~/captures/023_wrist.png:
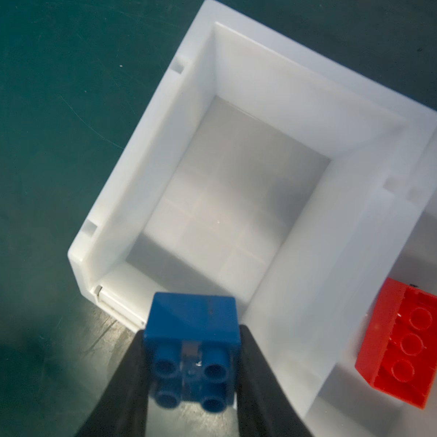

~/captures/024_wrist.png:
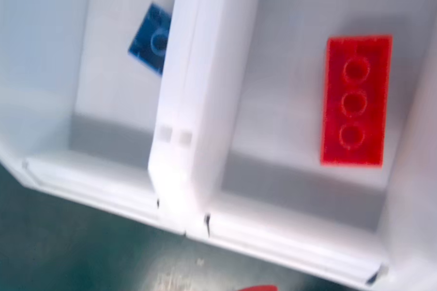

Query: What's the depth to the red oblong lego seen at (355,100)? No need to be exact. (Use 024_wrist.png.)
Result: Estimated at 18 cm.
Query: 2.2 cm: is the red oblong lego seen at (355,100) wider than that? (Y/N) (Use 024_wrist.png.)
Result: Y.
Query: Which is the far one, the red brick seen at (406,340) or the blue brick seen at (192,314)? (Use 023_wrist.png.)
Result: The red brick is further.
